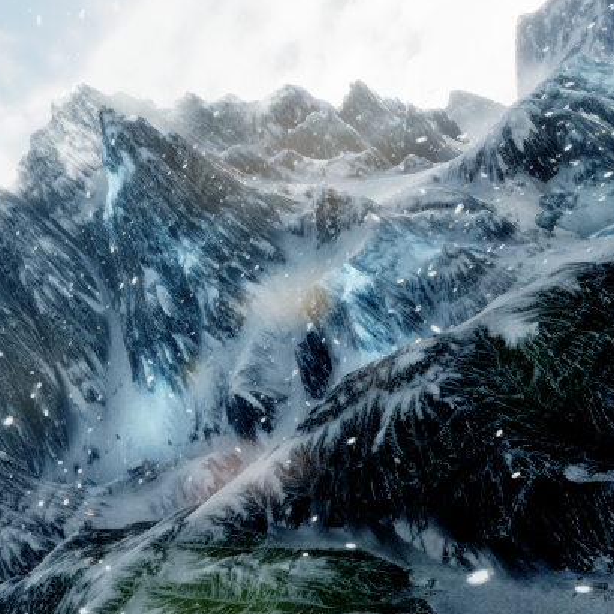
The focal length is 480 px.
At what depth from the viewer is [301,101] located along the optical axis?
40357 millimetres

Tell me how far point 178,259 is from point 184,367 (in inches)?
215

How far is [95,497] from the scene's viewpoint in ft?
56.8

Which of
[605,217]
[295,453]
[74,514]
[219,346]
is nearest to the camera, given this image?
[295,453]

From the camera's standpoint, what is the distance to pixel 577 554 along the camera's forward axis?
159 inches

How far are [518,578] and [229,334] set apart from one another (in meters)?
18.7

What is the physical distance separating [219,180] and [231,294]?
7.39 metres

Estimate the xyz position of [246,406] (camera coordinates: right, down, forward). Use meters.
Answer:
(-2.22, 3.64, 16.88)

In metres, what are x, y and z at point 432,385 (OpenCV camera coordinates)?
(1.50, 0.98, 5.87)

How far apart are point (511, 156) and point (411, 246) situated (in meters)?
7.69

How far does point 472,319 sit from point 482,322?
388 millimetres

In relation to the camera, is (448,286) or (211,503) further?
(448,286)

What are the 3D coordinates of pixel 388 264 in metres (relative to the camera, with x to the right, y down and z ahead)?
(2.49, -1.23, 15.55)

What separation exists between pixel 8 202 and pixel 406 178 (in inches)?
1120

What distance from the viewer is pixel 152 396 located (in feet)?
79.5

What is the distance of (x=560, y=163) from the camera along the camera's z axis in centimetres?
1970

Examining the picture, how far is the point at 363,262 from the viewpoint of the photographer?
1592cm

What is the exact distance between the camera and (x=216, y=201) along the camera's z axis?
25807 mm

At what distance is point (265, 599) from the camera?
4.65 metres

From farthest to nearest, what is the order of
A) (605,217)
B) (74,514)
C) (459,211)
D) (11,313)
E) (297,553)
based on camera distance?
1. (11,313)
2. (459,211)
3. (605,217)
4. (74,514)
5. (297,553)

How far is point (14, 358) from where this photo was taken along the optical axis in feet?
94.4

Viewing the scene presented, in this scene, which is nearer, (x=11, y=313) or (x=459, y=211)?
(x=459, y=211)

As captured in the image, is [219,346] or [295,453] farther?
[219,346]
